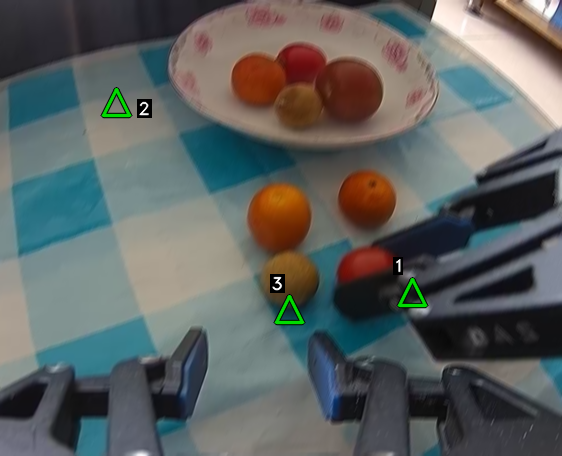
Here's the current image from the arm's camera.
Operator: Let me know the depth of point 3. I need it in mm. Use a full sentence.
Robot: The range from the camera to point 3 is 191 millimeters.
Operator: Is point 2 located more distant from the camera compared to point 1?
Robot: yes
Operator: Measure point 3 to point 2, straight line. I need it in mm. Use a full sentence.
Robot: Point 3 and point 2 are 189 millimeters apart.
